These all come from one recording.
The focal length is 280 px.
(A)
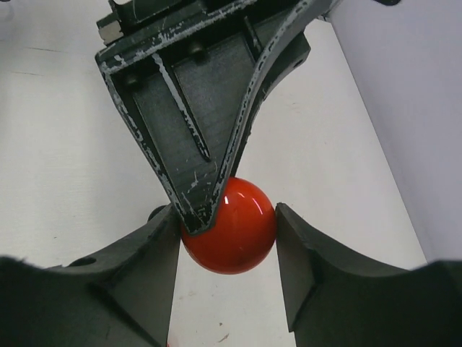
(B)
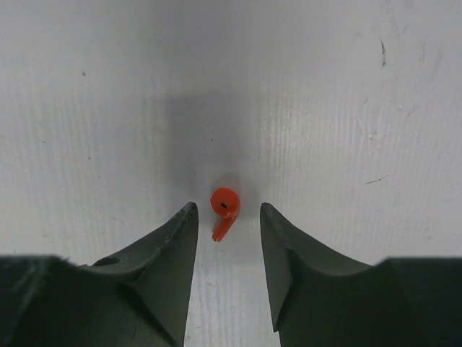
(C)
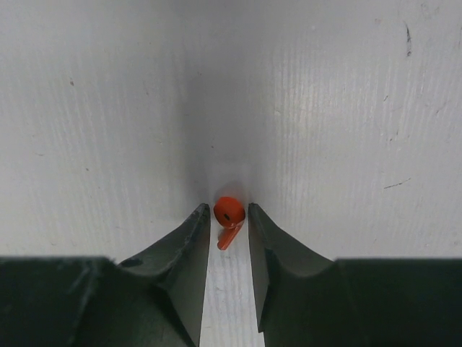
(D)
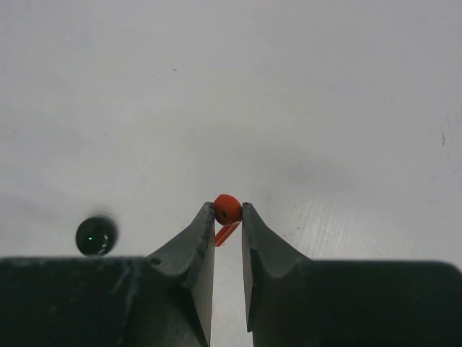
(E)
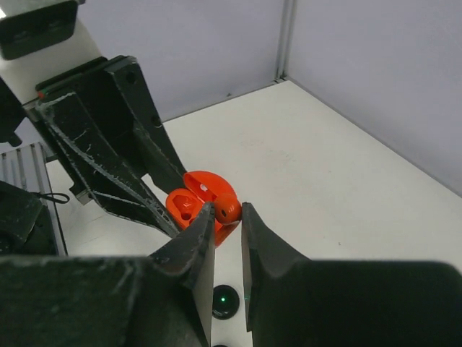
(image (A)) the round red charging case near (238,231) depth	5.2 inches
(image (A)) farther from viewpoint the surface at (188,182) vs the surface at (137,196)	The surface at (137,196)
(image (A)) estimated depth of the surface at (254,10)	4.3 inches
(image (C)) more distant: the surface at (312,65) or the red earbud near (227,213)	The red earbud near (227,213)
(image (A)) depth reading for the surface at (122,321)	2.7 inches
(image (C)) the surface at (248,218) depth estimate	5.8 inches
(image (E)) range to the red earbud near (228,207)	5.6 inches
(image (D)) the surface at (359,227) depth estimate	12.1 inches
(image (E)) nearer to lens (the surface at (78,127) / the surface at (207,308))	The surface at (207,308)
